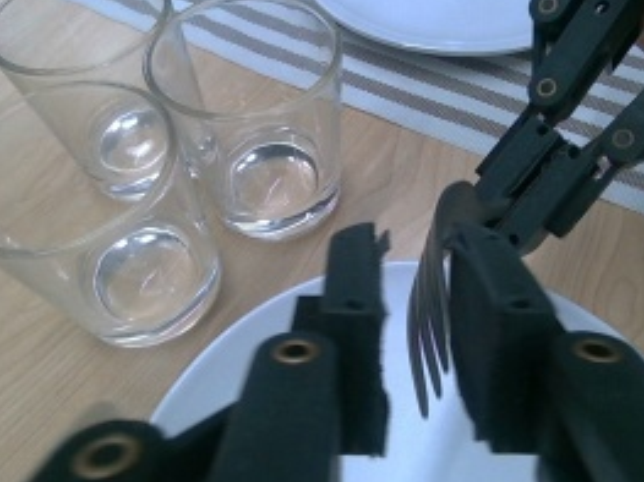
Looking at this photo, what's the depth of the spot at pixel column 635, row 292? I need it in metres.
0.222 metres
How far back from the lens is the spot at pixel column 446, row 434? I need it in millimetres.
191 millimetres
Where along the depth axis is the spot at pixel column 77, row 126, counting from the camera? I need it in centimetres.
20.6 centimetres
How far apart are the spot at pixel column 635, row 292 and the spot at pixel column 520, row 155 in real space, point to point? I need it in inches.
4.9 inches
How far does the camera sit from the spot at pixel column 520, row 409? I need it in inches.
3.1 inches
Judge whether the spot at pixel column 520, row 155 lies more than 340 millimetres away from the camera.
No
